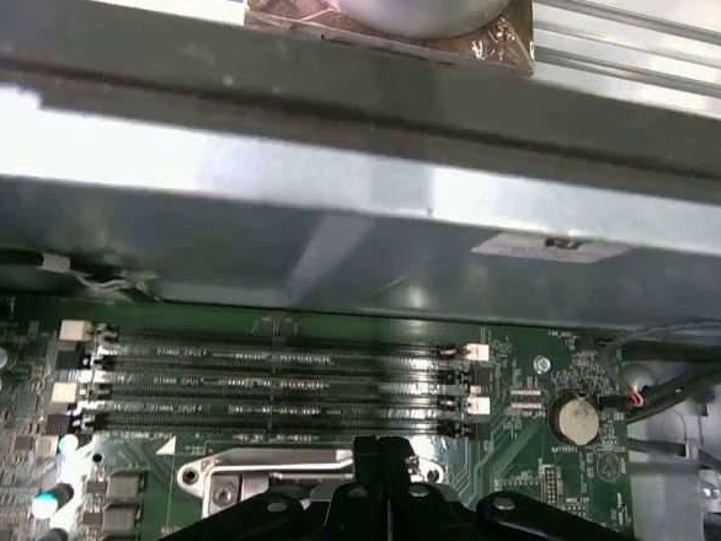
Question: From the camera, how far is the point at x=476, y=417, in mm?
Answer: 191 mm

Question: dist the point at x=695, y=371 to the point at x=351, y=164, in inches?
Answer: 10.5 in

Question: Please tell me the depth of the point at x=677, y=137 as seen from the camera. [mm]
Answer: 62 mm

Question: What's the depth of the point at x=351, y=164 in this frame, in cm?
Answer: 5.1 cm

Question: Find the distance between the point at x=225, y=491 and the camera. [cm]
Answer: 17.2 cm

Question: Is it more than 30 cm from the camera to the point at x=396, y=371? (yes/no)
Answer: no

